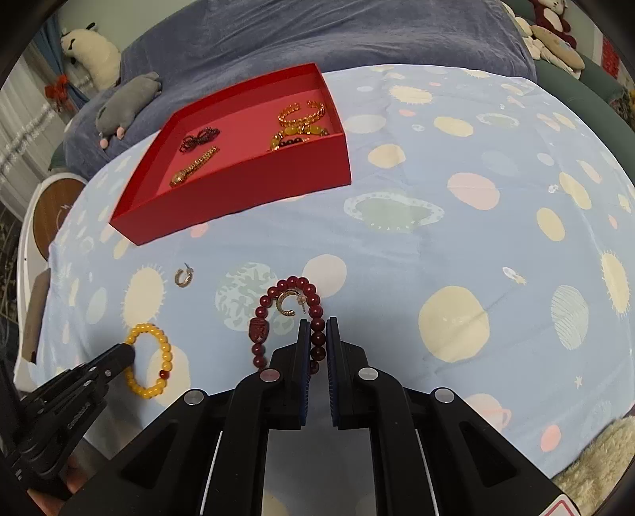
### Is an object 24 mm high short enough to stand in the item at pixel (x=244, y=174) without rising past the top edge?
Yep.

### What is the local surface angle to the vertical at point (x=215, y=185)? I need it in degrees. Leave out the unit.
2

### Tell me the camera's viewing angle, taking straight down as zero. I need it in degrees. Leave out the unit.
32

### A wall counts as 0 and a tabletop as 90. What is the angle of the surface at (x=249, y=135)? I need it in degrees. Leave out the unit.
89

